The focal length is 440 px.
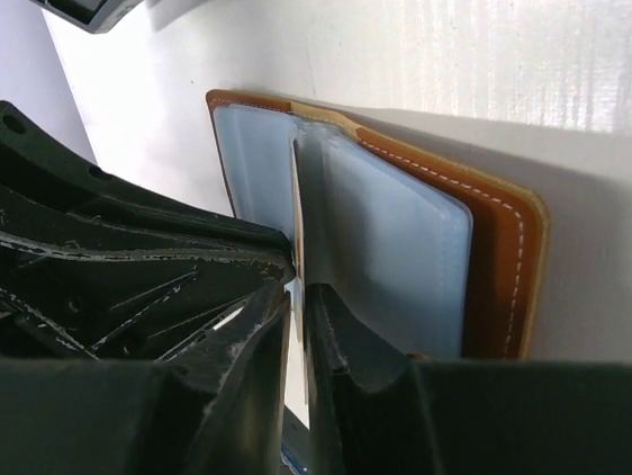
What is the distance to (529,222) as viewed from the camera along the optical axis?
8.8 cm

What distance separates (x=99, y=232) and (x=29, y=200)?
0.90 inches

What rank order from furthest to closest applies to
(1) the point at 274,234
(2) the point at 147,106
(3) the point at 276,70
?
(2) the point at 147,106
(1) the point at 274,234
(3) the point at 276,70

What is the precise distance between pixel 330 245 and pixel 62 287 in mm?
93

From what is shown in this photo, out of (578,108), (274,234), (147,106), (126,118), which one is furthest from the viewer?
(126,118)

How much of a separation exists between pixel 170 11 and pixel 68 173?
108 mm

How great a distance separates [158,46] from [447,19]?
20.2 cm

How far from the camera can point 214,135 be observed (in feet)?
0.675

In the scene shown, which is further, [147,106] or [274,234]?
[147,106]

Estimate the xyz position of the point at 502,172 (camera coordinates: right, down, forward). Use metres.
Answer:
(0.041, -0.014, 0.097)

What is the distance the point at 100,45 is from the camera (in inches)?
14.02

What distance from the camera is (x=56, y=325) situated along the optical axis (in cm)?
14.8

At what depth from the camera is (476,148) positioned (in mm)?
100

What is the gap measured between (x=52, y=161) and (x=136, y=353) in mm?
77

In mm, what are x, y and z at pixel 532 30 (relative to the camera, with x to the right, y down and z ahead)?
(40, -38, 81)

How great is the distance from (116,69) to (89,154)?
15.02 inches

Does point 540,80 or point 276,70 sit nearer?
point 540,80

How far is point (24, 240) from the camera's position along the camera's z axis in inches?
5.11

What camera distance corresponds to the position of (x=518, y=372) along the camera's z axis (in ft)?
0.110

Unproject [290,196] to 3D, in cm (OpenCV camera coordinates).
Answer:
(-1.0, -1.6, 16.7)

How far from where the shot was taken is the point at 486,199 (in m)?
0.092

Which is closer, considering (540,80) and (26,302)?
(540,80)

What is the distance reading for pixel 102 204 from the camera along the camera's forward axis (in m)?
0.157
